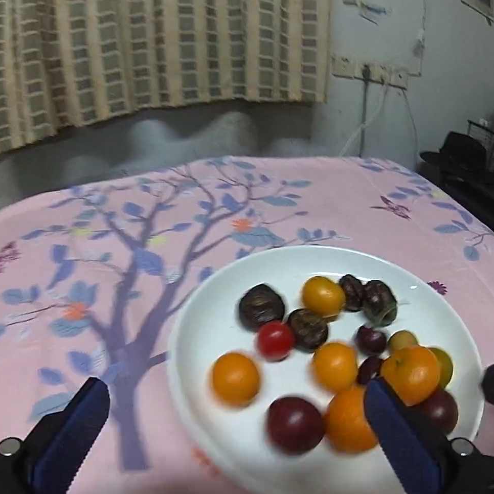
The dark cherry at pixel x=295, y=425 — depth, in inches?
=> 6.8 in.
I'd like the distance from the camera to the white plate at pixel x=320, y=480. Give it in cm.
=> 17.0 cm.
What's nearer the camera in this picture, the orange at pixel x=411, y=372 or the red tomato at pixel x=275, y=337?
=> The orange.
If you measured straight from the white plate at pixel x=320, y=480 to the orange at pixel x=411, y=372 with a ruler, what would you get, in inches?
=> 3.6 in.
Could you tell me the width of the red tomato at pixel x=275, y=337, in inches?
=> 1.2 in.
